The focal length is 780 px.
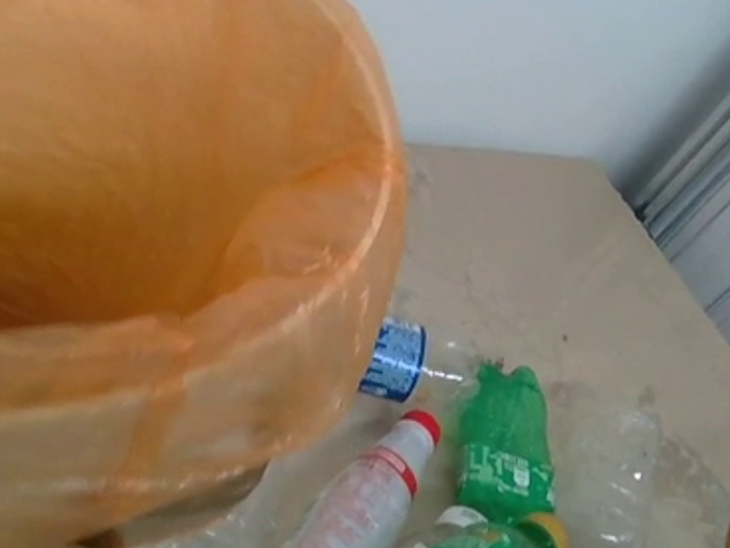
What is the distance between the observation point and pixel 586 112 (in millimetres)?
880

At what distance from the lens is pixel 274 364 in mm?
176

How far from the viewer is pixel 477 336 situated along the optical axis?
25.85 inches

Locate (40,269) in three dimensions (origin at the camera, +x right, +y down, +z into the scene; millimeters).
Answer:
(-185, -3, 433)

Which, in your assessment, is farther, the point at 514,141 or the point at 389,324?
the point at 514,141

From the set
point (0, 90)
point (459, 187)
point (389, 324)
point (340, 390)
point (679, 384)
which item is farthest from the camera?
point (459, 187)

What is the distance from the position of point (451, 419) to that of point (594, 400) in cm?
15.1

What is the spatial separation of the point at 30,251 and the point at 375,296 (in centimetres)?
28.4

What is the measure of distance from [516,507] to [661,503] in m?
0.17

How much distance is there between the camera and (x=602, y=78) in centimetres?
84.5

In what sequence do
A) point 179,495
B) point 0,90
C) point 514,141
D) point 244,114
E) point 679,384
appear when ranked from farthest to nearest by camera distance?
point 514,141 → point 679,384 → point 0,90 → point 244,114 → point 179,495

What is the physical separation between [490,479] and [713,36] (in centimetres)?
59.7

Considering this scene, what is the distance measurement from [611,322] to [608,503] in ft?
0.74

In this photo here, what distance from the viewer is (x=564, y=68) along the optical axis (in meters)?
0.81

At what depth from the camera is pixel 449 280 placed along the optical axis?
68.8 centimetres

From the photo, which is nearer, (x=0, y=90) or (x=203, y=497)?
(x=203, y=497)

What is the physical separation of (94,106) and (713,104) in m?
0.76

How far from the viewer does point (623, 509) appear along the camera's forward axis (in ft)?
1.87

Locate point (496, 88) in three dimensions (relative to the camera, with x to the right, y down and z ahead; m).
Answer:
(0.136, -0.193, 0.801)

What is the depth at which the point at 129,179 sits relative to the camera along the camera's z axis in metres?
0.38

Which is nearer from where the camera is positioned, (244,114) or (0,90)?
(244,114)

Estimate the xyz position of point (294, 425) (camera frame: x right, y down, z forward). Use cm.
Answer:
(-1.8, 3.7, 19.4)

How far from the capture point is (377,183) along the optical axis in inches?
8.88
